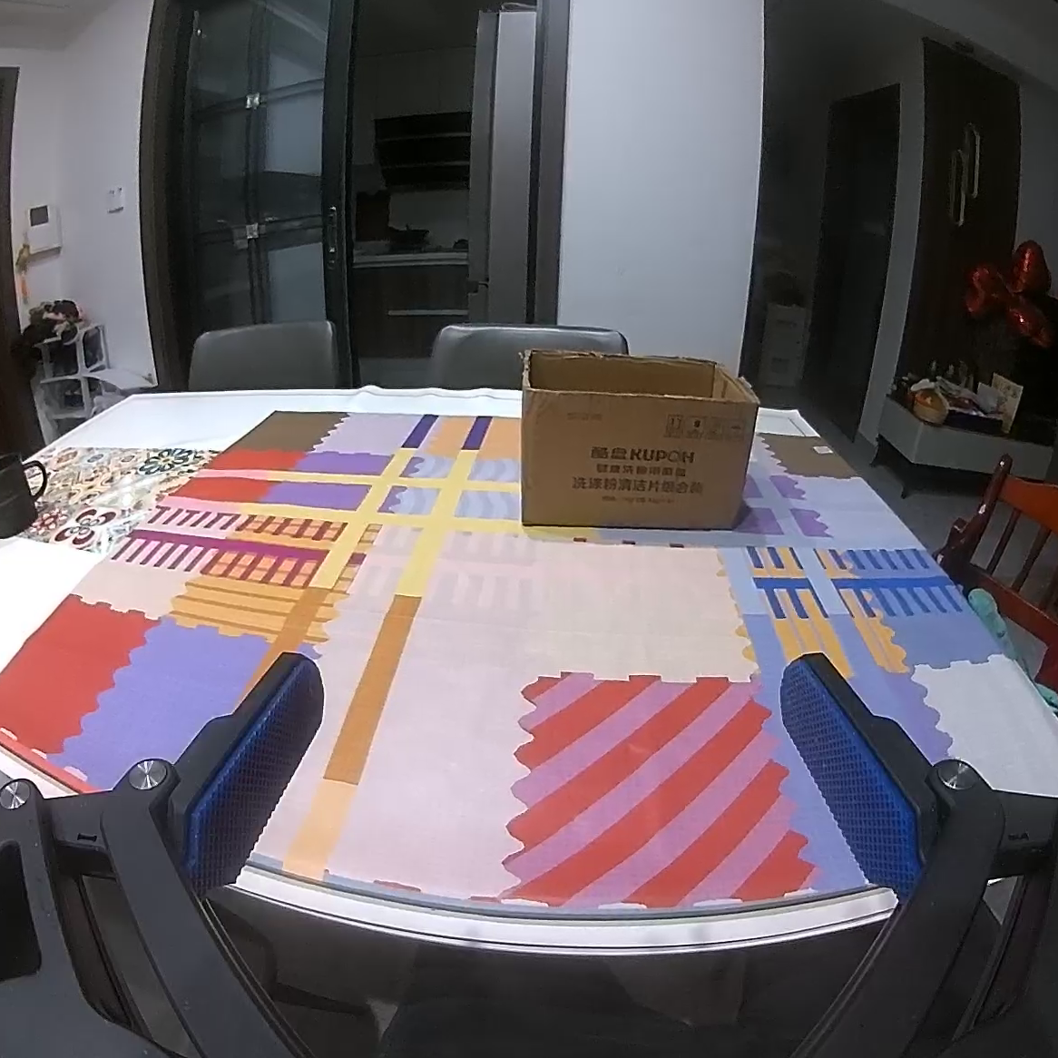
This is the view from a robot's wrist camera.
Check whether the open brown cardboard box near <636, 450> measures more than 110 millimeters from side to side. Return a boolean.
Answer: true
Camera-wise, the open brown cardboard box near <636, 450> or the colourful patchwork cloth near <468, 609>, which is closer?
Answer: the colourful patchwork cloth
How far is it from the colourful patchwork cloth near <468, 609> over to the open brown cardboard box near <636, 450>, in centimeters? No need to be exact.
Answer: 22 centimeters
